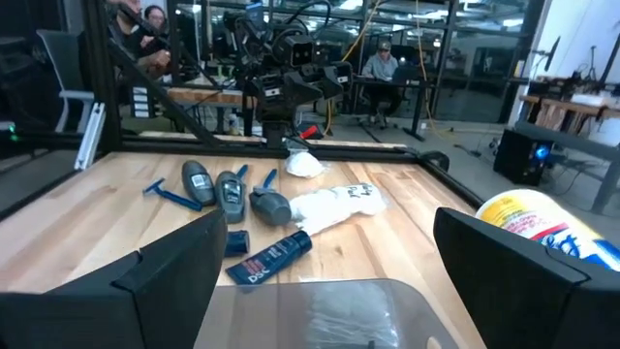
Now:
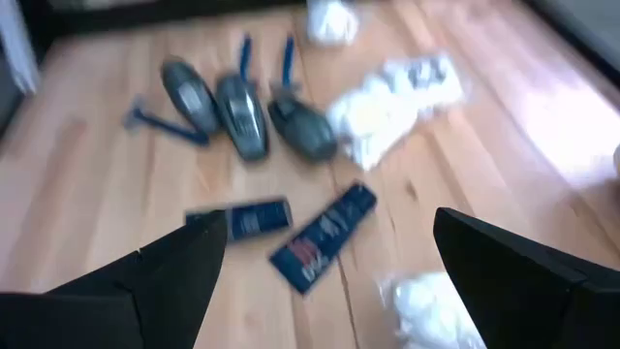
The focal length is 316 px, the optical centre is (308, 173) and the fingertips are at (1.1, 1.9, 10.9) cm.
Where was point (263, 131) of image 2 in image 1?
[243, 206]
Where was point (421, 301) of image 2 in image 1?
[331, 289]
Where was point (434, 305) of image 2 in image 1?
[339, 291]
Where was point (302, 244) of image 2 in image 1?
[253, 263]
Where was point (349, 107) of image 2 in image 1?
[304, 199]
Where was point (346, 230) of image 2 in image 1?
[286, 254]
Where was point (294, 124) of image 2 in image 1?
[264, 197]
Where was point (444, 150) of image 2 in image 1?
[366, 234]
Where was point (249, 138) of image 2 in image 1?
[232, 204]
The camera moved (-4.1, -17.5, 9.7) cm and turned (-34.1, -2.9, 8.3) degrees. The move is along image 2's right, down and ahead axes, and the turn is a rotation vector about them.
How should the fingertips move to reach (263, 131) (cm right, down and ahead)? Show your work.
Match in image 1: (243, 206)
Lens distortion: small
Corrected for the turn = (243, 206) rotated by (34.1, 2.9, -8.3) degrees = (244, 15)
Shift in y = 15 − 131 = -116 px
Pixels from centre = 15 − 173 = -158 px
Depth = (focal length × move down − pixels from centre × move ahead) / shift = (316 × (-17.5) − (-158) × 9.7) / (-116) = (-5530 − (-1532.6)) / (-116) = -3997.4 / (-116) = 34.5 cm
Right of the camera = (x − centre x) × depth / focal length = (263 − 308) × 34.5 / 316 = -4.9 cm
Down from the camera = (y − centre y) × depth / focal length = (131 − 173) × 34.5 / 316 = -4.6 cm
From the fingertips = (right, down, depth) − fingertips = (-4.9, -4.6, 34.5) − (1.1, 1.9, 10.9) = (-6.0, -6.5, 23.6) cm
Is that point where the fingertips would close? no
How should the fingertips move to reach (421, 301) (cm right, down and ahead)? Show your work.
Match in image 1: (331, 289)
Lens distortion: small
Corrected for the turn = (331, 289) rotated by (34.1, 2.9, -8.3) degrees = (349, 90)
Shift in y = 90 − 301 = -211 px
Pixels from centre = 90 − 173 = -83 px
Depth = (focal length × move down − pixels from centre × move ahead) / shift = (316 × (-17.5) − (-83) × 9.7) / (-211) = (-5530 − (-805.1)) / (-211) = -4724.9 / (-211) = 22.4 cm
Right of the camera ≈ 8.2 cm
Down from the camera ≈ 9.1 cm
From the fingertips = (right, down, depth) − fingertips = (8.2, 9.1, 22.4) − (1.1, 1.9, 10.9) = (7.1, 7.2, 11.5) cm
Is that point where the fingertips would close? no
